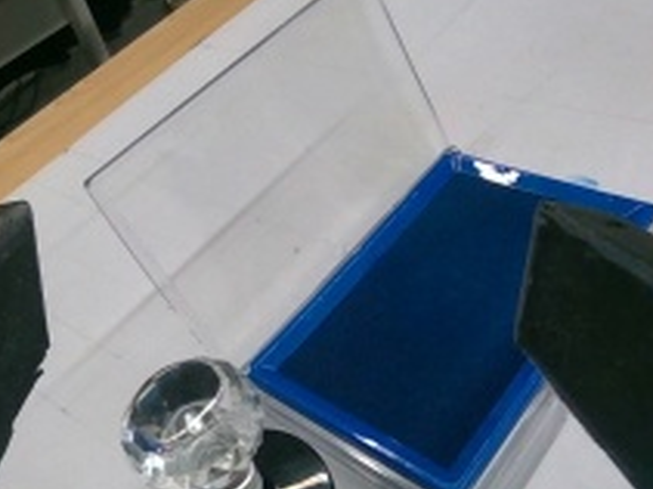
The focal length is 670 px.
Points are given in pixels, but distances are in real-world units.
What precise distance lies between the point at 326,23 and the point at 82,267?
15.7 cm

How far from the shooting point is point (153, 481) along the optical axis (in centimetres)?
14.6

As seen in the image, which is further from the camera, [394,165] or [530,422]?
[394,165]

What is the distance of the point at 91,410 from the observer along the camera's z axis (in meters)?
0.246

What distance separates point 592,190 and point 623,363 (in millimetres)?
182

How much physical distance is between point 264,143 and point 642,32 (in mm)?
223

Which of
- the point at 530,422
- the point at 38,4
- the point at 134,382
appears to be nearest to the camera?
the point at 530,422

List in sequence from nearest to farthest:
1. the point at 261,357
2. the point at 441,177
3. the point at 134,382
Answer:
the point at 261,357 < the point at 134,382 < the point at 441,177

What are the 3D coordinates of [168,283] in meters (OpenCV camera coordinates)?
(-0.052, 0.013, 0.216)

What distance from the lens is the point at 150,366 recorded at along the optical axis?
10.11 inches

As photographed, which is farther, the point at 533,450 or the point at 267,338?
the point at 267,338

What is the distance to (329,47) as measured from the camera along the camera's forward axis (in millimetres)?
252

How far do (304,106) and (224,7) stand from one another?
29.9cm

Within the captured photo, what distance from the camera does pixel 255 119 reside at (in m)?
0.234

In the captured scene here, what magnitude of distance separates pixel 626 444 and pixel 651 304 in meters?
0.020

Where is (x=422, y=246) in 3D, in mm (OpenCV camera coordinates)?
(35, 1, 257)

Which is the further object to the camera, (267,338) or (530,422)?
(267,338)

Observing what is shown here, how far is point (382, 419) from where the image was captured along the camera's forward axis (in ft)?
0.678

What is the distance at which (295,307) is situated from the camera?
0.262 m

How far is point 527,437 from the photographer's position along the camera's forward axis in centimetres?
20.7

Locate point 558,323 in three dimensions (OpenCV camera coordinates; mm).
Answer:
(34, 12, 105)

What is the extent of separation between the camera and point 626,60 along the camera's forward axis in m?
0.343

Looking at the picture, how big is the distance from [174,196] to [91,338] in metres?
0.094
